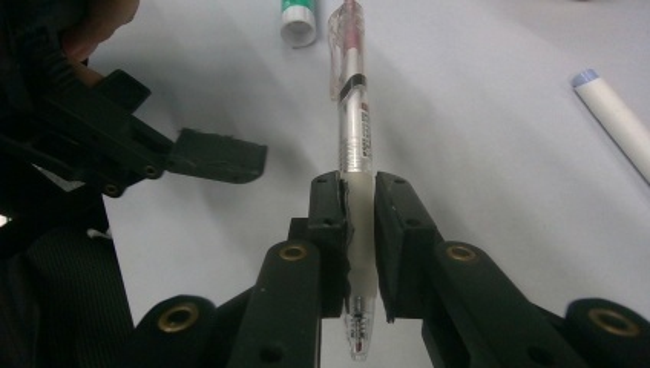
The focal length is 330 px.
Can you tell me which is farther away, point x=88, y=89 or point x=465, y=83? Point x=465, y=83 is farther.
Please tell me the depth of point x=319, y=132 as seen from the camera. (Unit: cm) Maybe 21.5 cm.
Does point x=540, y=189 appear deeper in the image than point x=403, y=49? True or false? False
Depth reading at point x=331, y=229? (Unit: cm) Looks like 7.6 cm.
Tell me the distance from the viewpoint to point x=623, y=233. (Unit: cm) 15.3 cm.
